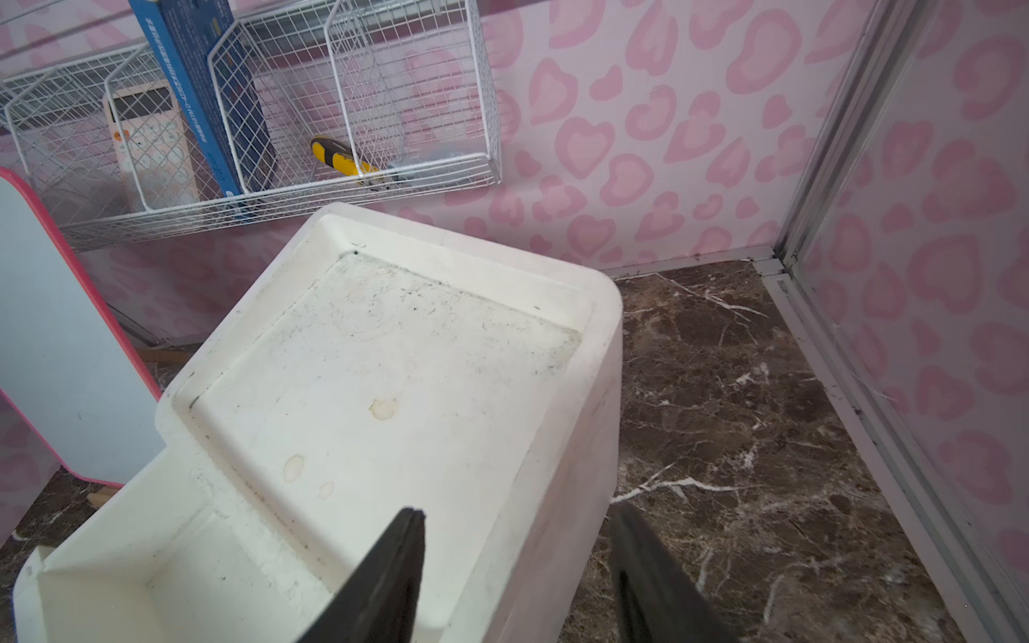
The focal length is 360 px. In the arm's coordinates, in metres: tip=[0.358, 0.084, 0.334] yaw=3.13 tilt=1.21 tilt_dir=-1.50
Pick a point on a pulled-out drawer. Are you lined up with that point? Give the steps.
Pulled-out drawer: at (111, 579)
Where the gripper would land, going straight down: (551, 582)
Gap right in the picture ~ -0.327 m
Gap up in the picture ~ 0.016 m
Picture right, in the arm's axes = (cos(yaw), sin(yaw)) = (cos(3.13), sin(3.13)) = (-1.000, 0.012)
Picture up, in the arm's axes = (-sin(yaw), cos(yaw)) = (-0.012, -1.000)
Move = gap right * picture right + gap up * picture up = -0.327 * (-1.000, 0.012) + 0.016 * (-0.012, -1.000) = (0.327, -0.020) m
Goal = tip + move = (0.358, 0.084) + (0.327, -0.020) = (0.685, 0.064) m
Distance to move = sqrt(0.327**2 + (-0.020)**2) = 0.328 m
Lined up (within 0.02 m)? 0.328 >= 0.02, so no
